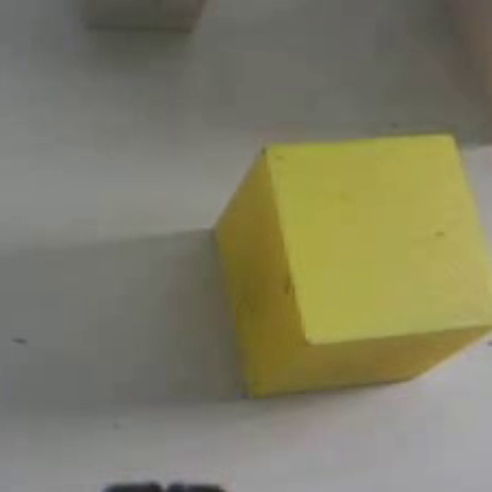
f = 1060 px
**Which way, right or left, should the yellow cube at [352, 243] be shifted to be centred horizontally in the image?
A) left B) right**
A)

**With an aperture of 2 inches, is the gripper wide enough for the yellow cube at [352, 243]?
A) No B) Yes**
A)

